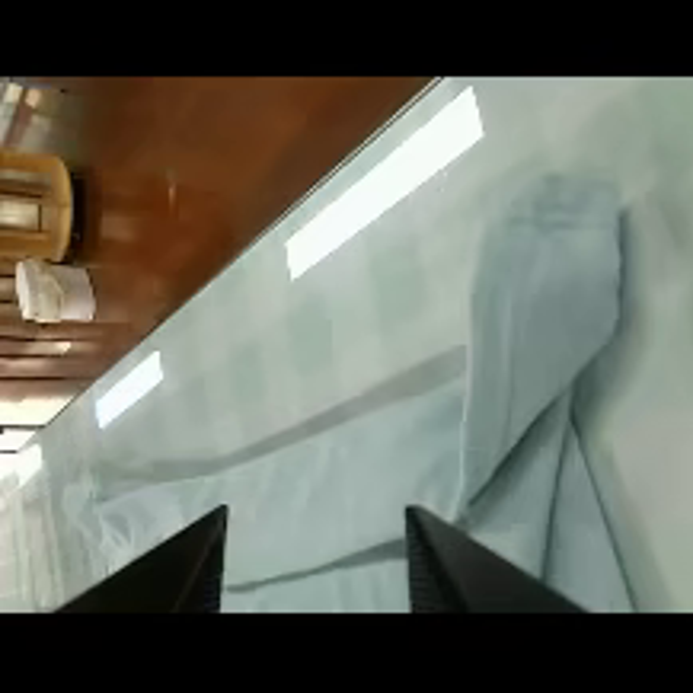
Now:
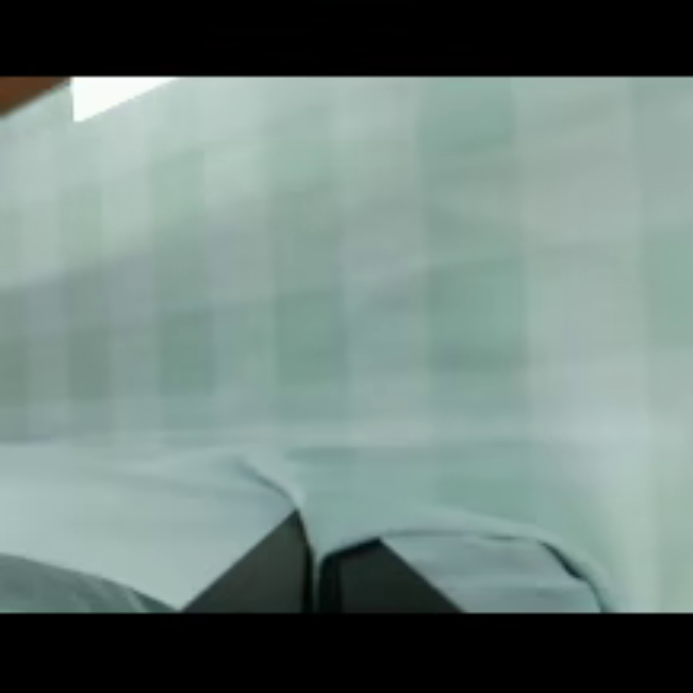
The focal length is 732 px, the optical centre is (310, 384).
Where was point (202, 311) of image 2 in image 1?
[342, 411]
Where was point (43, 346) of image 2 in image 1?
[229, 461]
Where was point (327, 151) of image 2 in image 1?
[419, 257]
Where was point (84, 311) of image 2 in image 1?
[255, 426]
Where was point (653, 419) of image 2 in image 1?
out of view
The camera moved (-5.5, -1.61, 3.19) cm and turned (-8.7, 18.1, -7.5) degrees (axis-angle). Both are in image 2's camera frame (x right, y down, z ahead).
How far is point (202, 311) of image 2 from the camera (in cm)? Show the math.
Match in image 1: (342, 411)
Lens distortion: small
With the camera's turn undone = (342, 411) rotated by (8.7, -18.1, 7.5) degrees = (109, 286)
Shift in x = 109 - 202 = -93 px
Pixels from centre = 109 - 310 = -201 px
Depth = (focal length × move right - pixels from centre × move ahead) / shift = (732 × (-5.5) - (-201) × 3.19) / (-93) = (-4026 - (-641.19)) / (-93) = -3384.81 / (-93) = 36.4 cm
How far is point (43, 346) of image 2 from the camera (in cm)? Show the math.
Match in image 1: (229, 461)
Lens distortion: small
With the camera's turn undone = (229, 461) rotated by (8.7, -18.1, 7.5) degrees = (-24, 322)
Shift in x = -24 - 43 = -67 px
Pixels from centre = -24 - 310 = -334 px
Depth = (focal length × move right - pixels from centre × move ahead) / shift = (732 × (-5.5) - (-334) × 3.19) / (-67) = (-4026 - (-1065.46)) / (-67) = -2960.54 / (-67) = 44.2 cm
